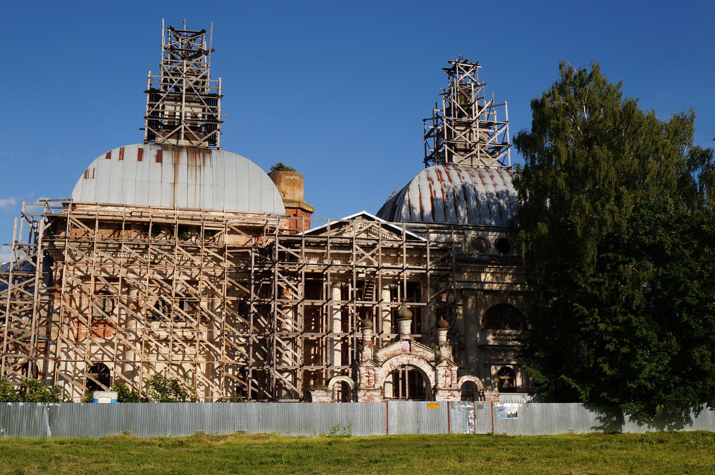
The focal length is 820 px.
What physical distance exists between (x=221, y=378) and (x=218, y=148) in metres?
13.6

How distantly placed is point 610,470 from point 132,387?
71.8ft

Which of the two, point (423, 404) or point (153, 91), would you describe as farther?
point (153, 91)

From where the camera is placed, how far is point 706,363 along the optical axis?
32.0m

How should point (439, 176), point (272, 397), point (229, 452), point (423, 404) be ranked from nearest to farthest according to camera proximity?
point (229, 452) < point (423, 404) < point (272, 397) < point (439, 176)

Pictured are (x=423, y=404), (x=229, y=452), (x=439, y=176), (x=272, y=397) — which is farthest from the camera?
(x=439, y=176)

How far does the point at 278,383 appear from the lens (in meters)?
38.2

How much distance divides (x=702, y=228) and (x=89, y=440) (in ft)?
82.4

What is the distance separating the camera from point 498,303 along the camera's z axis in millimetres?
43026

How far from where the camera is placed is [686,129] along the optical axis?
126ft

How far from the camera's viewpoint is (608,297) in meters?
33.4

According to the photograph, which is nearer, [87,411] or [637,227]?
[87,411]

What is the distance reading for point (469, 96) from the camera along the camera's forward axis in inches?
2228

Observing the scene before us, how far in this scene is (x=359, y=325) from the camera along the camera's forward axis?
41.6 meters

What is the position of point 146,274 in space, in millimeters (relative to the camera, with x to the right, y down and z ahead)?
(-9724, 1710, 38044)

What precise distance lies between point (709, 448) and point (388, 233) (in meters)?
18.4

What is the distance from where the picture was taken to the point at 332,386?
1267 inches

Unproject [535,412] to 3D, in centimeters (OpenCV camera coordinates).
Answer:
(677, 666, 3126)

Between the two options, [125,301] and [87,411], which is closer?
[87,411]

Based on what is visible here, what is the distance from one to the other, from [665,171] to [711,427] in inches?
435

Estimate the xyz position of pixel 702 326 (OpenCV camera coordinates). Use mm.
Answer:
(13874, 3557, 33027)

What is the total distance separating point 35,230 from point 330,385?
56.2 feet

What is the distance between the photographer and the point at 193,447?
2693 cm
